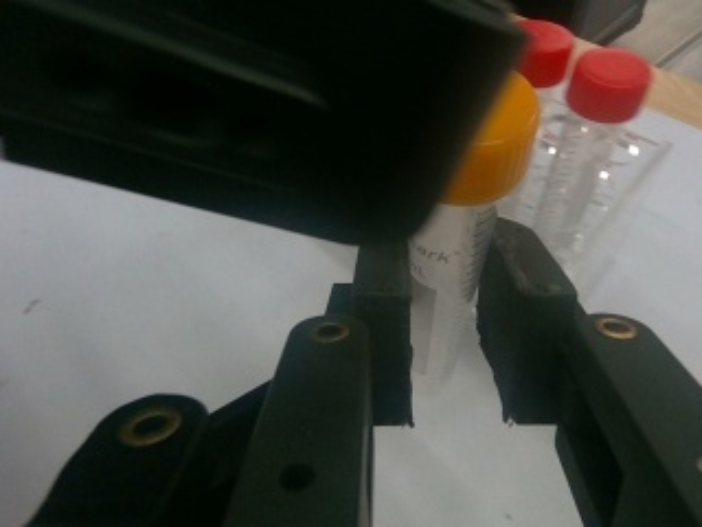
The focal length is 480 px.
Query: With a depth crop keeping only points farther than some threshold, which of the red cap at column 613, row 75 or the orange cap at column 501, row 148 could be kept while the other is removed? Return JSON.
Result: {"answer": "the red cap"}
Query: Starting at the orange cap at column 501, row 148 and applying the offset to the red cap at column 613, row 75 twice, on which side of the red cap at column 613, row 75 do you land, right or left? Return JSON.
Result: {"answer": "right"}
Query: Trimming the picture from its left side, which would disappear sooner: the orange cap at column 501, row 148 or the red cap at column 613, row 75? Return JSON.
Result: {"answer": "the orange cap"}
